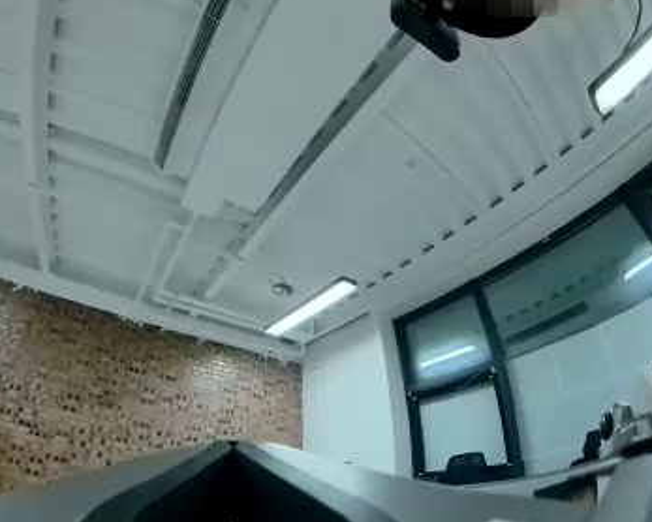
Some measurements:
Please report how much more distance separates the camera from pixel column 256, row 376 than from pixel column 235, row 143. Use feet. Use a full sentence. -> Pixel column 256, row 376 sits deeper in the scene than pixel column 235, row 143, by 5.6 feet.
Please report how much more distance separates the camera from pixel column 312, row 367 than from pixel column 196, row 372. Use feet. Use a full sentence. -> Pixel column 312, row 367 sits deeper in the scene than pixel column 196, row 372, by 3.0 feet.
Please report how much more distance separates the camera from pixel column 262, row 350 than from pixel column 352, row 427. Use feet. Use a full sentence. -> Pixel column 262, row 350 sits deeper in the scene than pixel column 352, row 427, by 2.0 feet.
